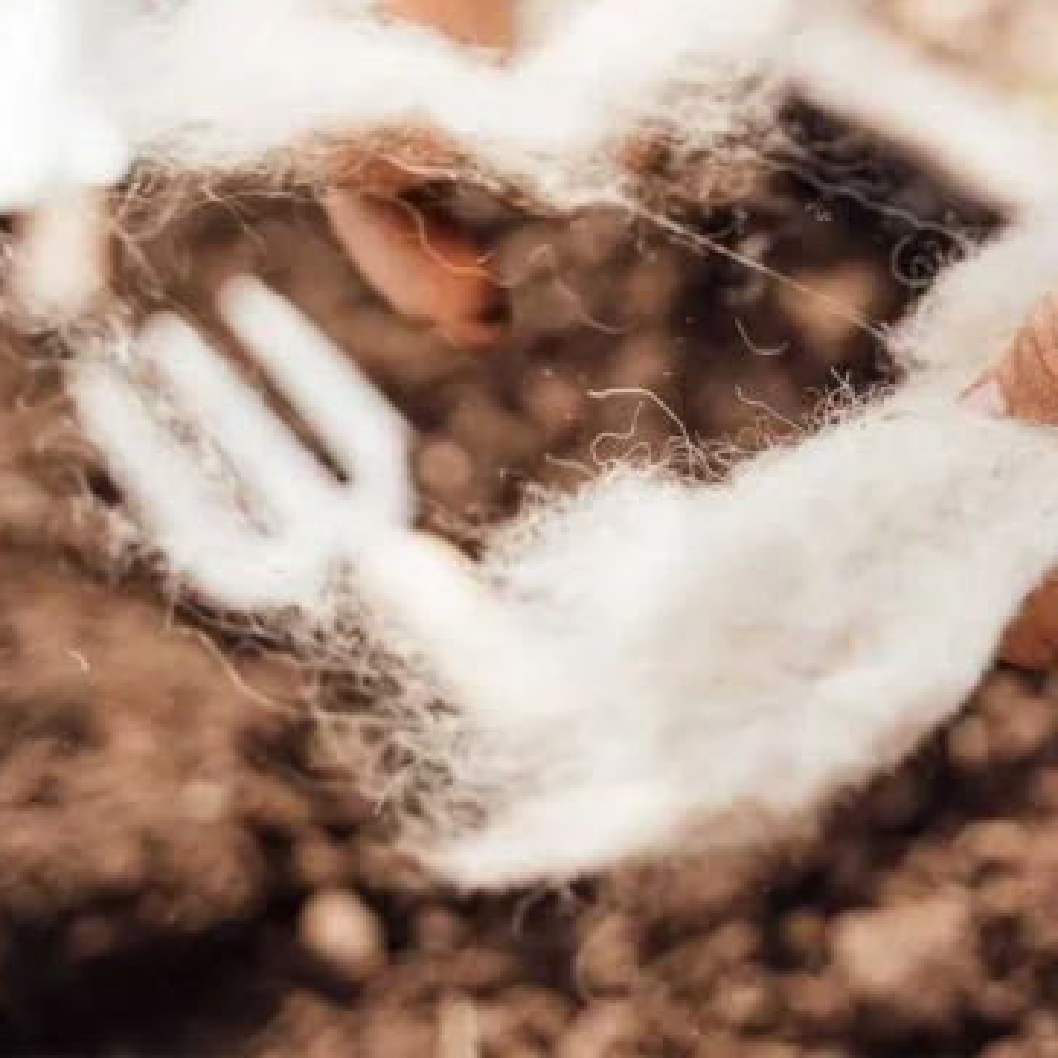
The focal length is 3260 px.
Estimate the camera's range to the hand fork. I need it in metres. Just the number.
0.847
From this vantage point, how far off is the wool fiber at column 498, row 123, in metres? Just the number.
0.737
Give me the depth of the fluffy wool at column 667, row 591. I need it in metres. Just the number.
0.660
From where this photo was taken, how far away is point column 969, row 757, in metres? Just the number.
0.847
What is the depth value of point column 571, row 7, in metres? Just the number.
0.798
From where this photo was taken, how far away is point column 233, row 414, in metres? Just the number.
0.881
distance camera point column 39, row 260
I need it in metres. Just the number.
0.878
